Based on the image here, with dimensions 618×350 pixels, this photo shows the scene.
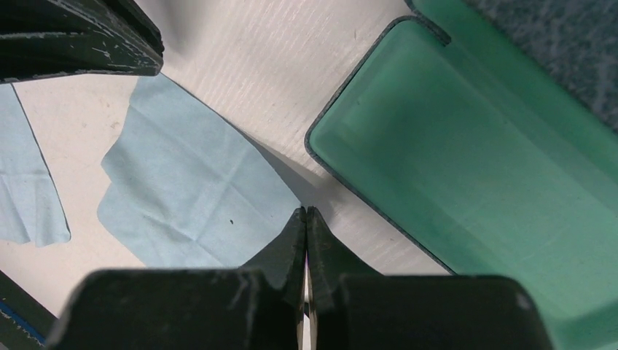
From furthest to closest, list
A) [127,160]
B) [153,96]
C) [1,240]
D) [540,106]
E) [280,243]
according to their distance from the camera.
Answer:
[1,240] → [127,160] → [153,96] → [540,106] → [280,243]

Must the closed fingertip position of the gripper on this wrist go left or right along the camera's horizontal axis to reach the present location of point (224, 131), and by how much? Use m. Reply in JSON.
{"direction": "left", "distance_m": 0.044}

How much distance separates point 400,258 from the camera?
16.4 centimetres

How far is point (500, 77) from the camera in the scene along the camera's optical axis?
0.395 ft

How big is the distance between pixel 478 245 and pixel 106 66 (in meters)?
0.180

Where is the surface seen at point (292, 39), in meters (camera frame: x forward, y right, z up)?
(0.140, -0.008, 0.062)

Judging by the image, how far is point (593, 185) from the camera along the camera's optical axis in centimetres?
12.4

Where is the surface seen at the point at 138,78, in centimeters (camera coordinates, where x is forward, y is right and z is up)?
(17.1, -9.4, 5.4)

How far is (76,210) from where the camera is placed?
0.229 m

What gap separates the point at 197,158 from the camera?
0.178m

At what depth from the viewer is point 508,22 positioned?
0.372ft

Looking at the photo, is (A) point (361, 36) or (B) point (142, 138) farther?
(B) point (142, 138)

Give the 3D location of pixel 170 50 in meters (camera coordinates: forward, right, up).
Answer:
(0.159, -0.071, 0.065)

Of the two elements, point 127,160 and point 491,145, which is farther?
point 127,160

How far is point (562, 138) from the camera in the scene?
12.1cm

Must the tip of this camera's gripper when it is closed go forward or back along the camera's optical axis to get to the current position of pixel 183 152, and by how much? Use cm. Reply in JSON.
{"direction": "forward", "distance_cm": 3.0}

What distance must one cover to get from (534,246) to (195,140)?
175 millimetres

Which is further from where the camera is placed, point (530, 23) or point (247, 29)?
point (247, 29)

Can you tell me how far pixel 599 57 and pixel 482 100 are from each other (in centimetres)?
3.8

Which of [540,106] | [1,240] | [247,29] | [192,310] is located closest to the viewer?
[192,310]

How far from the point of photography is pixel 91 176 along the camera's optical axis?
0.210 meters

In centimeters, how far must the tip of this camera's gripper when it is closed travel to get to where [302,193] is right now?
2.0

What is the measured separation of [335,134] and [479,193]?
6.9 cm

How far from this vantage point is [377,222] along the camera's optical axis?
6.32 inches

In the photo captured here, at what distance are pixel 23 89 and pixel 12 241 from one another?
14.8cm

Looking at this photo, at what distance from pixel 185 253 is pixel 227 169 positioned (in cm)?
7.6

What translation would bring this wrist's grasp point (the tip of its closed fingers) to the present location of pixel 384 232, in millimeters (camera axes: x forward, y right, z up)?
(12, 40, -10)
